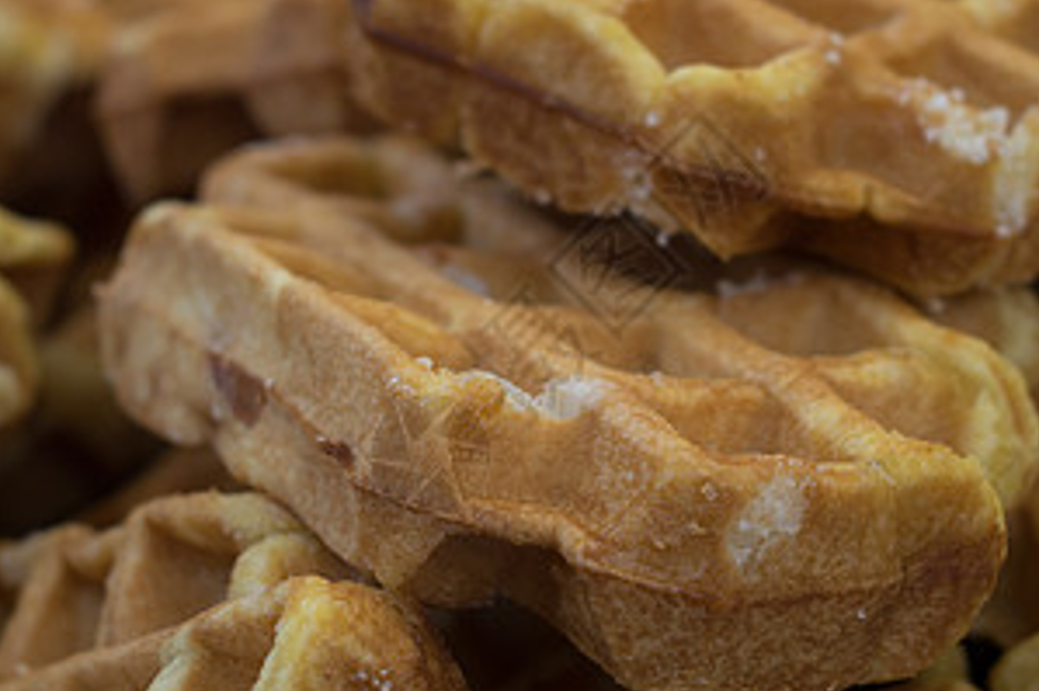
Operator: From the camera, how far is the golden brown waffle at (575,418) (inches)? No need to be exact. Don't use digits.
Robot: Ten inches.
